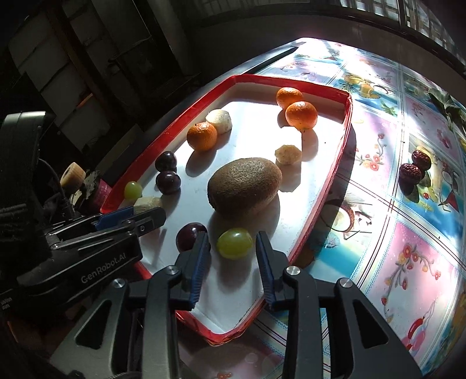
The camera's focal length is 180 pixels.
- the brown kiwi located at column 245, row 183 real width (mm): 41
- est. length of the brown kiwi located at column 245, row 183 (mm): 61
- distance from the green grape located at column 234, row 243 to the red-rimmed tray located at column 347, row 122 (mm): 158
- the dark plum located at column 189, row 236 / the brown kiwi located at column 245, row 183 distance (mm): 57
